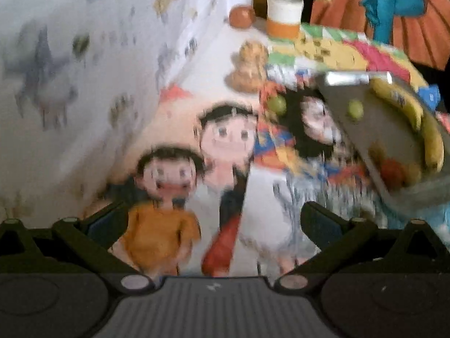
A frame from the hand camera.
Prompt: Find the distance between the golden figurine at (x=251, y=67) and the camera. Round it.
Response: 15 in.

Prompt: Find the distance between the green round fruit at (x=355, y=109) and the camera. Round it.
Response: 14 in.

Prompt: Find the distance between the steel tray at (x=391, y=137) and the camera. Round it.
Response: 13 in.

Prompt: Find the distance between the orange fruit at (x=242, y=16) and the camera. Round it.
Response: 23 in.

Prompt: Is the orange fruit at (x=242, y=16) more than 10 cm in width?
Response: no

